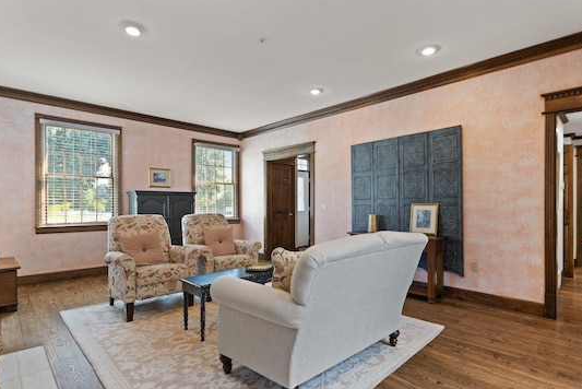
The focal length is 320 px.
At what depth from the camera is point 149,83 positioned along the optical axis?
13.6ft

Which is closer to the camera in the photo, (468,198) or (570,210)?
(468,198)

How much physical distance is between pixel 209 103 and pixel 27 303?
3349 mm

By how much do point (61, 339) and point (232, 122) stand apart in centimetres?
426

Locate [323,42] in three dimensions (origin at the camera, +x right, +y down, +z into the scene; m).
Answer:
(0.32, -1.44, 3.04)

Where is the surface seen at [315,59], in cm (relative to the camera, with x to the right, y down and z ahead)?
(26, -142, 341)

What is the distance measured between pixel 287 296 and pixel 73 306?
10.4 ft

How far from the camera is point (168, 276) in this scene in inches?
133

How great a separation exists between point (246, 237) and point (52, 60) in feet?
14.0

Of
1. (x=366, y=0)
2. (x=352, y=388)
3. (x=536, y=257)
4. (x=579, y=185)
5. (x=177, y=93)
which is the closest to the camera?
(x=352, y=388)

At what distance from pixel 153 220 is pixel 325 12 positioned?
2981mm

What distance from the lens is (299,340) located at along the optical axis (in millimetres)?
1654

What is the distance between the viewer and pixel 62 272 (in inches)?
190

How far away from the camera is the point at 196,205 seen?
247 inches

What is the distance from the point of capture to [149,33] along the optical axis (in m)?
2.95

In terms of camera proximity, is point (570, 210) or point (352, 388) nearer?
point (352, 388)

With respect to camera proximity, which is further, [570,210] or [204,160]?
[204,160]

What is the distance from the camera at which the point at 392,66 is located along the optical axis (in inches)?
139

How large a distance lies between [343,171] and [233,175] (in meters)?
2.85

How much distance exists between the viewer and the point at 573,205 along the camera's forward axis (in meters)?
4.88

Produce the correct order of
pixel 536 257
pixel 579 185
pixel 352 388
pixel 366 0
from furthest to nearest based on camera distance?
pixel 579 185
pixel 536 257
pixel 366 0
pixel 352 388

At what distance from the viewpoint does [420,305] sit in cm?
342

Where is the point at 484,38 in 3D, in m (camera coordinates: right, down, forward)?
(1.79, -1.44, 2.89)
